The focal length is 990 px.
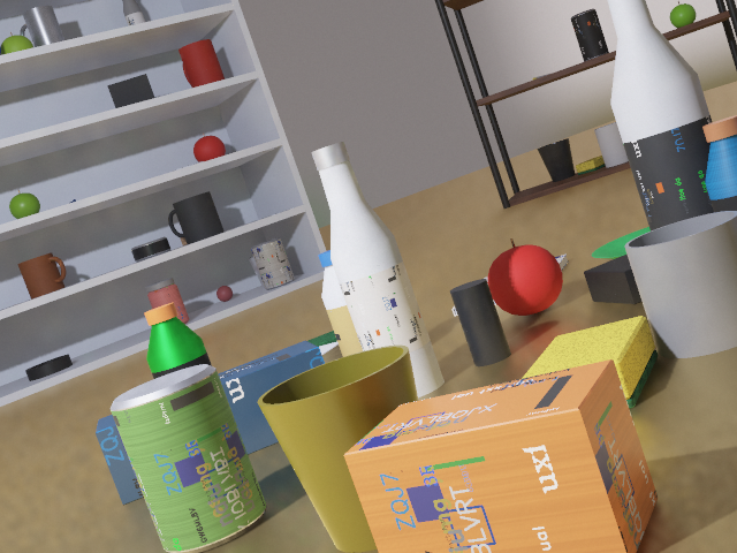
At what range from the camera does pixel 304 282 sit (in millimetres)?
2320

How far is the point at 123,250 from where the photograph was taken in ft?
7.966

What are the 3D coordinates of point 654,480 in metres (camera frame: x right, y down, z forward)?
(0.148, 0.105, 0.506)

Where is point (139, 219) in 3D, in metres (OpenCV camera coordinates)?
(-0.563, -0.140, 2.451)

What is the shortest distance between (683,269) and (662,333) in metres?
0.055

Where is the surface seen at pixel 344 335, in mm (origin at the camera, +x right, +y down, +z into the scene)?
(-24, 60, 998)

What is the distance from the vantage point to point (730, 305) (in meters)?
0.680

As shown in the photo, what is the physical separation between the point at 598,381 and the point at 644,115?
0.433 metres

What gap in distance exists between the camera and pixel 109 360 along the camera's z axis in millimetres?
2104

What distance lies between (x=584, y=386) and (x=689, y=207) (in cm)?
42.7

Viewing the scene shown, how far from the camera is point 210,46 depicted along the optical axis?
230.2 cm

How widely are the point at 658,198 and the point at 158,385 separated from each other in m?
0.445

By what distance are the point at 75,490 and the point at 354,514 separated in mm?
519

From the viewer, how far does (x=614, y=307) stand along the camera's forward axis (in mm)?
944

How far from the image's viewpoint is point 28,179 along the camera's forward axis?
233.8 centimetres

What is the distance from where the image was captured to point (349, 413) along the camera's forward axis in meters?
0.527

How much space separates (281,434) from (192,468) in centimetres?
11.9

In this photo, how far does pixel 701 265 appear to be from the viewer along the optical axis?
677 mm
